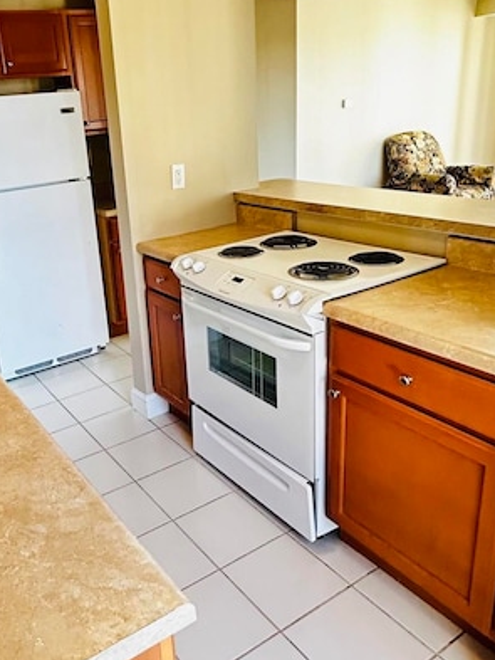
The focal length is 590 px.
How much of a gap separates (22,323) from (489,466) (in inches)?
99.8

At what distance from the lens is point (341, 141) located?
6320mm

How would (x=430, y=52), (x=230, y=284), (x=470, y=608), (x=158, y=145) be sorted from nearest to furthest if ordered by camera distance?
1. (x=470, y=608)
2. (x=230, y=284)
3. (x=158, y=145)
4. (x=430, y=52)

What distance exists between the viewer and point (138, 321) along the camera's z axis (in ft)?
9.15

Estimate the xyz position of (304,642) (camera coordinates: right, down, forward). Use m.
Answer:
(0.14, 0.88, 1.76)

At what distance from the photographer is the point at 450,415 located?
1579 mm

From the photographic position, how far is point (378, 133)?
6671 mm

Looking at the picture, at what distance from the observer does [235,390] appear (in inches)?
86.9

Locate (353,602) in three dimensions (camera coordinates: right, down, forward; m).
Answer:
(0.30, 0.82, 1.90)

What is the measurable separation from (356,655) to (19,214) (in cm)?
252

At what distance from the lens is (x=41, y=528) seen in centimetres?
88

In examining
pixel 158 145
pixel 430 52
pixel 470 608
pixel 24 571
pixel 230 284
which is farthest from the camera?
pixel 430 52

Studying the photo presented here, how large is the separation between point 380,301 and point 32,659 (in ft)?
4.50

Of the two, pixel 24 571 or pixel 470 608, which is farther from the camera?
pixel 470 608

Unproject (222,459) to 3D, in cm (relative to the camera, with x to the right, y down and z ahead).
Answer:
(-12, 51, 242)

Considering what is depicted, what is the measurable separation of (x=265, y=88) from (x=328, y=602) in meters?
4.91

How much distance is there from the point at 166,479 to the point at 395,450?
1.05 metres

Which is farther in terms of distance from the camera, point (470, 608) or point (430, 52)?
point (430, 52)

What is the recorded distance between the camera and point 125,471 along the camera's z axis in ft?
8.21

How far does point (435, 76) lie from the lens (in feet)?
23.0

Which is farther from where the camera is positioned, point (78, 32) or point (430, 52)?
point (430, 52)

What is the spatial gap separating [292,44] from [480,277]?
434 centimetres

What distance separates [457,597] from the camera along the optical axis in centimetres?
174
